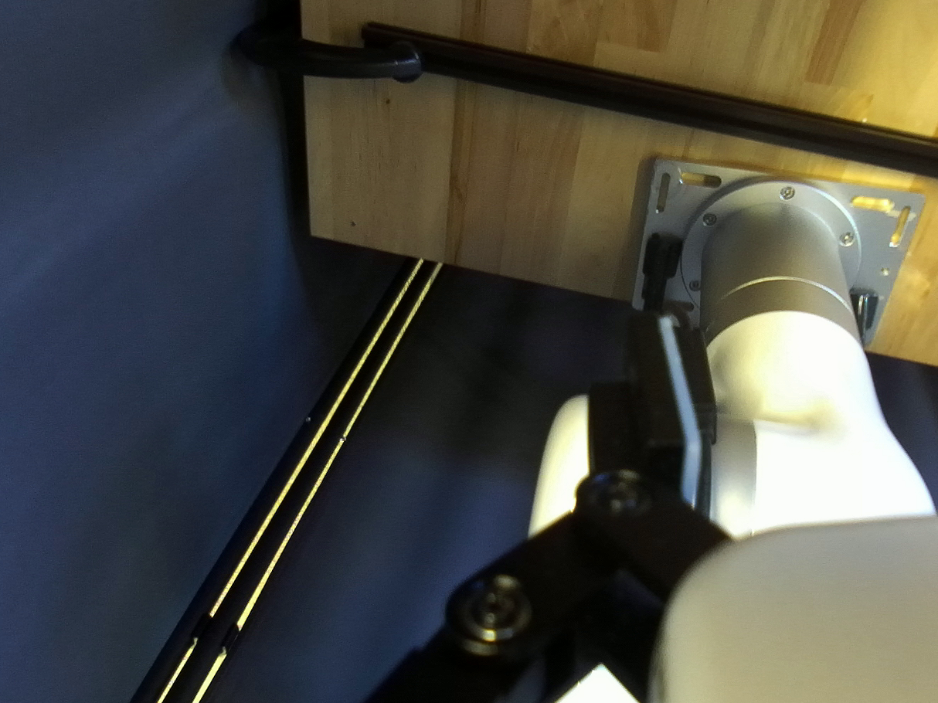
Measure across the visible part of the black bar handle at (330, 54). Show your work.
Physical span: about 12.4 cm
Endpoints: (235, 42), (422, 67)
Span in pixels = sqrt((422 - 235)^2 + (67 - 42)^2) = 189 px
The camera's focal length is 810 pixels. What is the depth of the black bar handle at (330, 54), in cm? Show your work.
Depth = focal length * physical span / span in pixels = 810 * 12.4 / 189 = 53.1 cm
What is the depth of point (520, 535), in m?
0.777
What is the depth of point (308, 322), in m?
0.751
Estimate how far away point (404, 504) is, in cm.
77.6
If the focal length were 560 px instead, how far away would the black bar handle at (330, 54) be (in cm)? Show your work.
Depth = focal length * physical span / span in pixels = 560 * 12.4 / 189 = 36.7 cm
